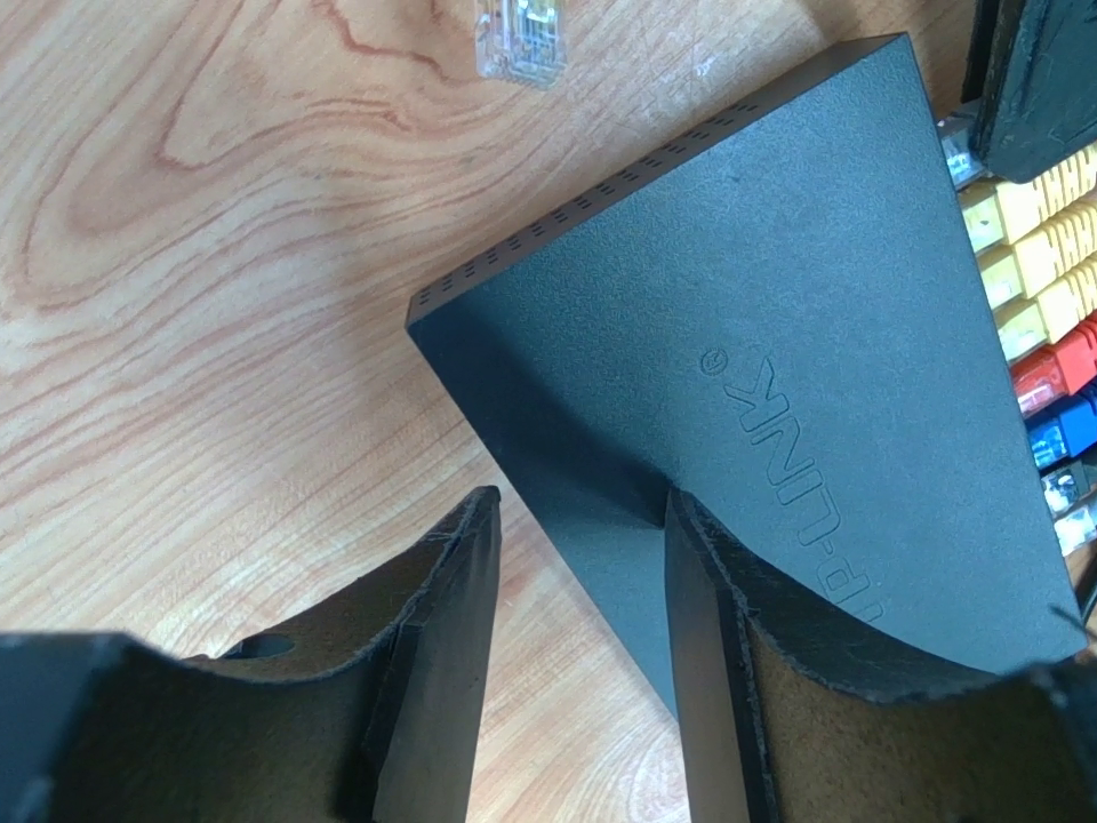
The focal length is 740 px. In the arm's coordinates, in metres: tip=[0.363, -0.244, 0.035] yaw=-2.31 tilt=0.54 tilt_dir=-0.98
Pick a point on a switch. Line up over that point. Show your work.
Switch: pixel (736, 309)
Spot straight below the gripper: (581, 513)
Error right in the image ≈ 0.029 m
Error up in the image ≈ 0.041 m
Image right, in the arm's axes = (cos(yaw), sin(yaw)) = (cos(-2.31), sin(-2.31)) = (-0.674, -0.739)
Image up, in the arm's axes = (-sin(yaw), cos(yaw)) = (0.739, -0.674)
Move = error right · image right + error up · image up = 0.029 · (-0.674, -0.739) + 0.041 · (0.739, -0.674) = (0.011, -0.049) m
Target = tip + move = (0.363, -0.244) + (0.011, -0.049) = (0.374, -0.293) m
Distance to move = √(0.011² + (-0.049)²) = 0.050 m
Already lined up (within 0.02 m)? 0.050 ≥ 0.02, so no
